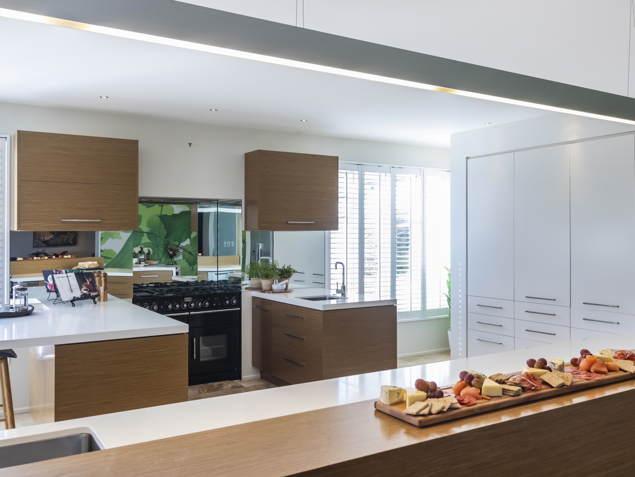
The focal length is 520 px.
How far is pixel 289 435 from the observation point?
1.41 m

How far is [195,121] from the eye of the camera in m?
5.17

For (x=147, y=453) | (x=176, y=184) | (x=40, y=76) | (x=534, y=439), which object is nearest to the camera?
(x=147, y=453)

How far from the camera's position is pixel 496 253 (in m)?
5.16

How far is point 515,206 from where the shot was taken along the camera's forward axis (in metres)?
4.97

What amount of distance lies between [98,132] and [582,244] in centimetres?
437

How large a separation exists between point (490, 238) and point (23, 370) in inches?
176

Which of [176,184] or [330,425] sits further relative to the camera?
[176,184]

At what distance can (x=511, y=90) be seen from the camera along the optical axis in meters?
2.05

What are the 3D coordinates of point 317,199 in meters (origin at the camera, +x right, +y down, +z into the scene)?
(0.01, -0.41, 5.47)

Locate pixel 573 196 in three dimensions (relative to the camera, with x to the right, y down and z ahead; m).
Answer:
(2.20, -0.36, 4.49)

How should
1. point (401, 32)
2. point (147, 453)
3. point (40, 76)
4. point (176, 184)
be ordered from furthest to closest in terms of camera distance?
1. point (176, 184)
2. point (40, 76)
3. point (401, 32)
4. point (147, 453)

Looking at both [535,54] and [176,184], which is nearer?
[535,54]

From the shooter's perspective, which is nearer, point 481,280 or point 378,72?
point 378,72

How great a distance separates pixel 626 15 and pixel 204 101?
3.05 meters

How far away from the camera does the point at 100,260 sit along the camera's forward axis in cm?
486

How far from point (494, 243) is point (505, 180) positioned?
0.63m

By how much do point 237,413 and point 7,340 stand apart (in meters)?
1.59

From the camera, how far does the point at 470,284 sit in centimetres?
545

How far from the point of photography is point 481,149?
5.34 m

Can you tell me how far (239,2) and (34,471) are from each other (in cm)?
214

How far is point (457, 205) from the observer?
5606 millimetres

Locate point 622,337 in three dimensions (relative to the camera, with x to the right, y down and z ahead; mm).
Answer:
(1906, 619, 3255)
